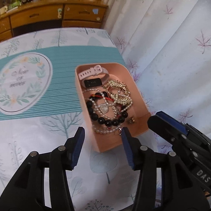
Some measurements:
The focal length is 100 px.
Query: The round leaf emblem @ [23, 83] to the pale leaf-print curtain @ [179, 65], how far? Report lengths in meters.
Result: Approximately 0.451 meters.
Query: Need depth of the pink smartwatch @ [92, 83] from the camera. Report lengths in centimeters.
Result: Roughly 23.5 centimeters.
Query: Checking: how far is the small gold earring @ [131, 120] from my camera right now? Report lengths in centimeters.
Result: Roughly 22.5 centimeters.
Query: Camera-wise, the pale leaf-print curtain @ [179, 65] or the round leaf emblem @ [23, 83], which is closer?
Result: The round leaf emblem is the nearer one.
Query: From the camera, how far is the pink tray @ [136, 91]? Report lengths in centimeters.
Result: It's roughly 22.9 centimeters from the lens.
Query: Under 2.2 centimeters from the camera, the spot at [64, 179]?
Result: No
